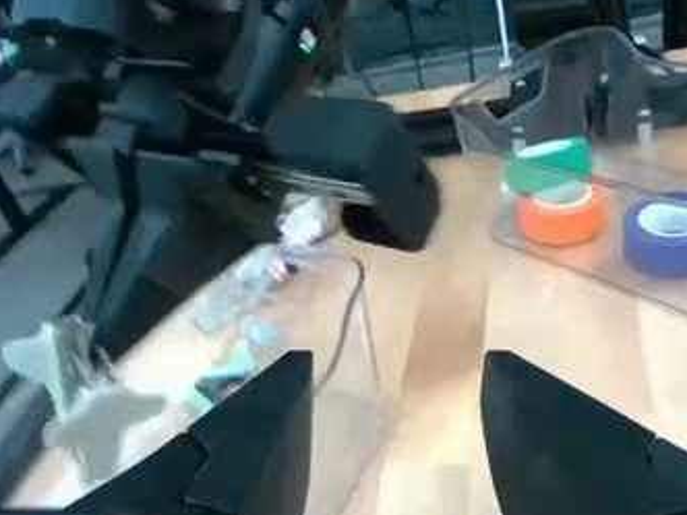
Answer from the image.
[request] Work out how far the point at column 677, row 249 is from the camera's viewpoint. Use centimetres. Tell me briefly.
[reply] Approximately 42.4 centimetres.
[request] need distance the point at column 375, row 166 to the point at column 677, row 249
Use centimetres. Tell me briefly.
[reply] Looks like 28.9 centimetres.
[request] For this photo, is the point at column 61, row 499 or the point at column 114, row 46 closer to the camera? Tell me briefly.
[reply] That would be the point at column 114, row 46.
[request] Give the range difference of the point at column 621, row 311 relative to the point at column 224, row 34. Use centimetres. Tell me briefly.
[reply] Something like 19.2 centimetres.
